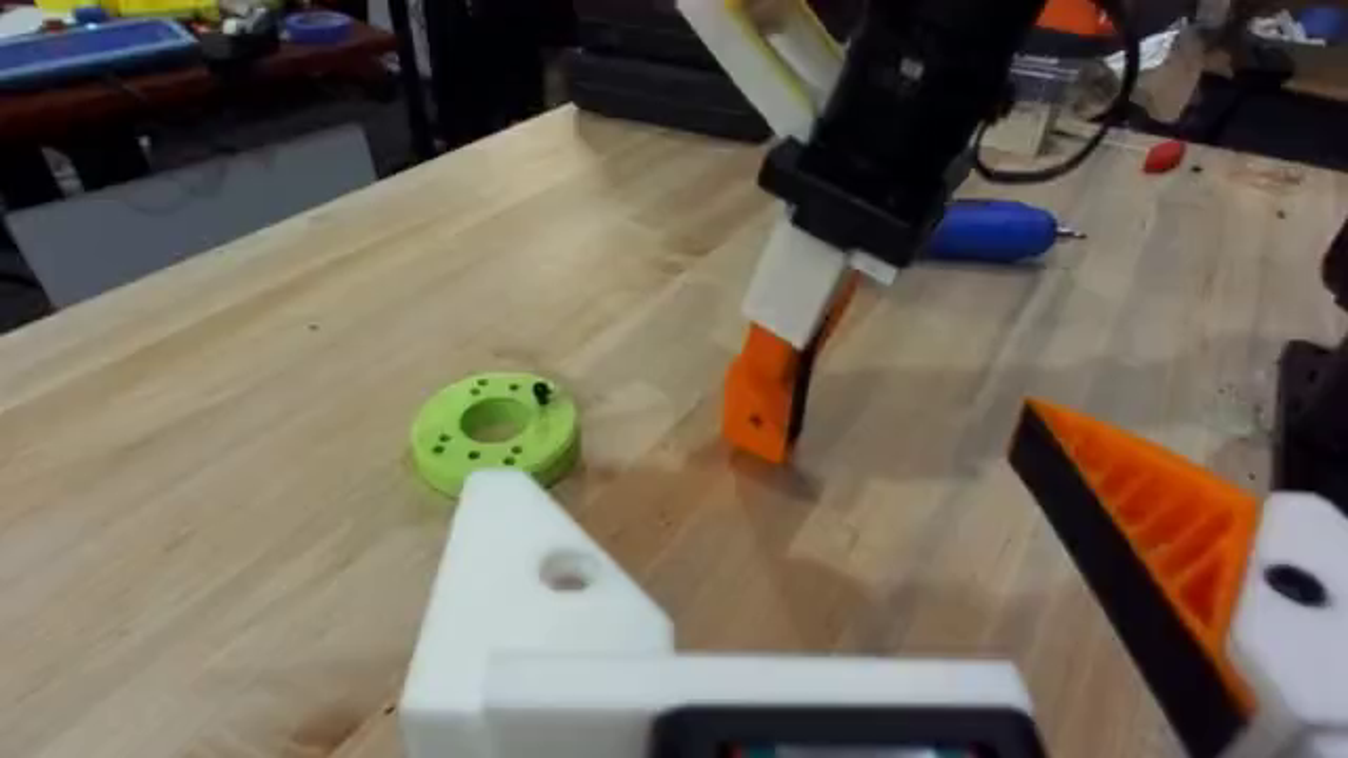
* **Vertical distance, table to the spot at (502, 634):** 222 millimetres
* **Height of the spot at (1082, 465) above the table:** 213 millimetres
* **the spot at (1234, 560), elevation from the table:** 221 millimetres
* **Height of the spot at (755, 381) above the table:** 51 millimetres
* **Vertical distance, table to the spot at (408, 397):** 0 millimetres
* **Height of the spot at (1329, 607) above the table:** 223 millimetres
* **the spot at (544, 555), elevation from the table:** 219 millimetres
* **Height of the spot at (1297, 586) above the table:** 221 millimetres
